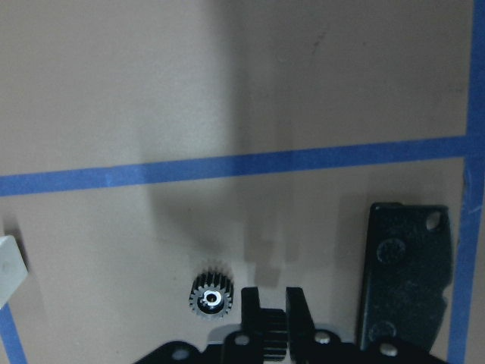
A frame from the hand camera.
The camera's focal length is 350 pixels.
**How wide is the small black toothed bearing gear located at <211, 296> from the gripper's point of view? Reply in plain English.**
The small black toothed bearing gear located at <211, 296> measures 0.021m across.

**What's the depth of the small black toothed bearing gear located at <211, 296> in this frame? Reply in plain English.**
The distance between the lens and the small black toothed bearing gear located at <211, 296> is 0.177m.

